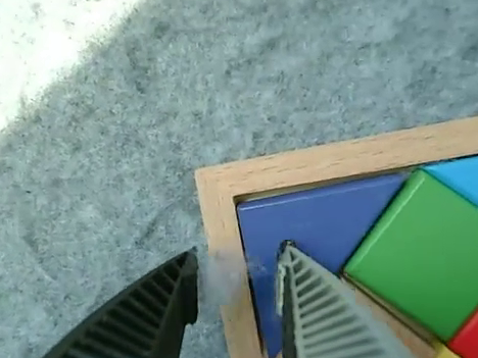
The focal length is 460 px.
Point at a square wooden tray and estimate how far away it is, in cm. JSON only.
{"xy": [226, 185], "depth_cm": 13.4}
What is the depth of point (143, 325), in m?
0.100
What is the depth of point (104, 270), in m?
0.150
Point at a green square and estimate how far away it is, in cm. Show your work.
Location: (434, 254)
Endpoints: (399, 309), (472, 204)
Span in pixels = sqrt((472 - 399)^2 + (309 - 204)^2) = 128 px
True span: about 3.5 cm
Distance = focal length * true span / span in pixels = 460 * 3.5 / 128 = 12.6 cm
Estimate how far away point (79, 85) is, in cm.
14.4
